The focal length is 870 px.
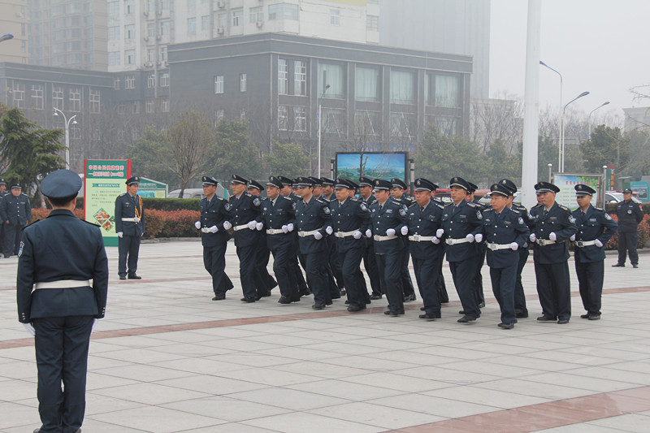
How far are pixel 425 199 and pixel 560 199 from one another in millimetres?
12895

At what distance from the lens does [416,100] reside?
76.8 meters

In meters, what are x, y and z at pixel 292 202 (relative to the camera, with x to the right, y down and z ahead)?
(-0.48, -0.20, 12.84)

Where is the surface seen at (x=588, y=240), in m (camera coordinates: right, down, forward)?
(3.47, 0.31, 11.41)

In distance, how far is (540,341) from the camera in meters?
9.70

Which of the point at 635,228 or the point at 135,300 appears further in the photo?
the point at 635,228

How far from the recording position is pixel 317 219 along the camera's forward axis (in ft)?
40.4

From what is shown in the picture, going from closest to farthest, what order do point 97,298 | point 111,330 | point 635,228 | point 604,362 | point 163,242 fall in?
point 97,298
point 604,362
point 111,330
point 635,228
point 163,242

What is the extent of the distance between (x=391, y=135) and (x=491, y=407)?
63687 mm

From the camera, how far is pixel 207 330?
10242 mm

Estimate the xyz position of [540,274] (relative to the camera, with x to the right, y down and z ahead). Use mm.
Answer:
(2795, 748, 11227)

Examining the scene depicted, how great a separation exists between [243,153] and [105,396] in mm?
50742

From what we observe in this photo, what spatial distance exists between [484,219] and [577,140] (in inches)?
2340

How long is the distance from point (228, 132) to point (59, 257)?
51.9 m

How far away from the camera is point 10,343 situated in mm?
9188

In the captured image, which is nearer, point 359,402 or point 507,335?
point 359,402

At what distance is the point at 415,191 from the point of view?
37.7ft

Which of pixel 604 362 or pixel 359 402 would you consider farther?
pixel 604 362

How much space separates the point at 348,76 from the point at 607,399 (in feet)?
221

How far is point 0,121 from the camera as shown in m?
28.5

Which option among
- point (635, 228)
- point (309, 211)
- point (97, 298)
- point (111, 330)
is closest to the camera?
point (97, 298)

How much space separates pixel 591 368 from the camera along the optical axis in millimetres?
8156

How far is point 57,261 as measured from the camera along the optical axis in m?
5.75
